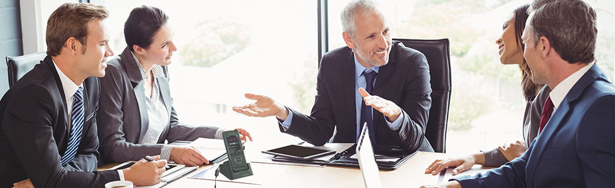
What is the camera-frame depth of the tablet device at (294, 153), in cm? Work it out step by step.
Edge pixels: (262, 151), (335, 152)
Actual size across the line of sight ≈ 27.9 cm
Size in pixels = √((335 − 262)² + (152 − 151)²) = 73 px
Focal length ≈ 530 px
Distance from the camera = focal length × actual size / size in pixels = 530 × 27.9 / 73 = 202.6 cm
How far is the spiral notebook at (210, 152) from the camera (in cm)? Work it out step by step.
Edge pixels: (189, 144), (225, 147)
Actual size across the line of sight ≈ 14.1 cm
Size in pixels = √((225 − 189)² + (147 − 144)²) = 36 px
Distance from the camera = focal length × actual size / size in pixels = 530 × 14.1 / 36 = 207.6 cm
